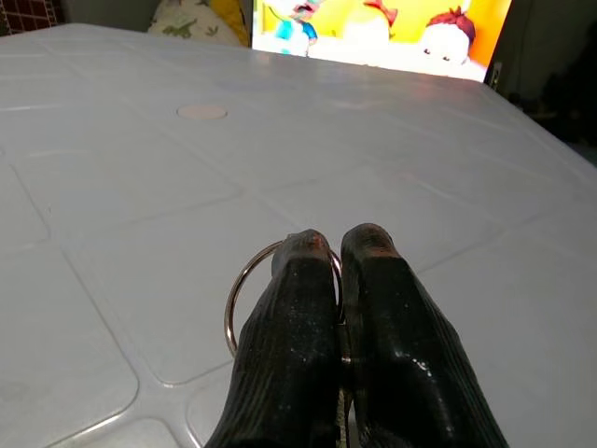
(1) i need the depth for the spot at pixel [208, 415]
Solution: It's 5.1 in away.
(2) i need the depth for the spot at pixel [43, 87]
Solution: It's 17.3 in away.
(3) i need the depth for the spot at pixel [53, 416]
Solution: It's 5.0 in away.
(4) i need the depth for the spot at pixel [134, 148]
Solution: It's 12.2 in away.
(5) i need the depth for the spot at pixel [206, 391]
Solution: It's 5.4 in away.
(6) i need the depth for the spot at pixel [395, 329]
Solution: It's 2.4 in away.
